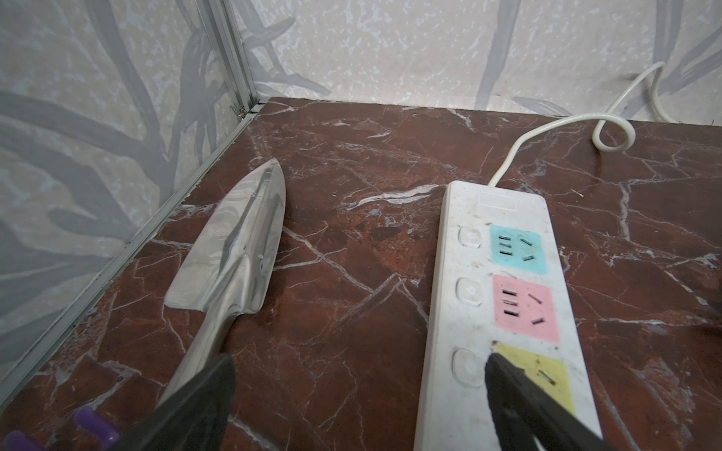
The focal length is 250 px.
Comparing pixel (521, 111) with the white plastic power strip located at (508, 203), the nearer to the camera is the white plastic power strip located at (508, 203).
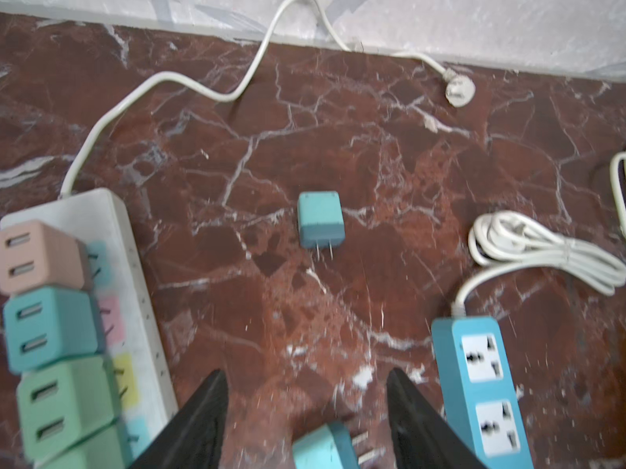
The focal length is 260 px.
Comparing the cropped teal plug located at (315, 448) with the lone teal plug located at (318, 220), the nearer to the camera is the cropped teal plug.
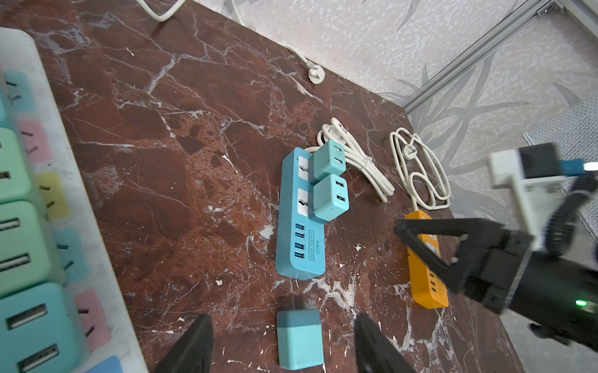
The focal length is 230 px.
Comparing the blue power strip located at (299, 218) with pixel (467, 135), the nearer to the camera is the blue power strip located at (299, 218).
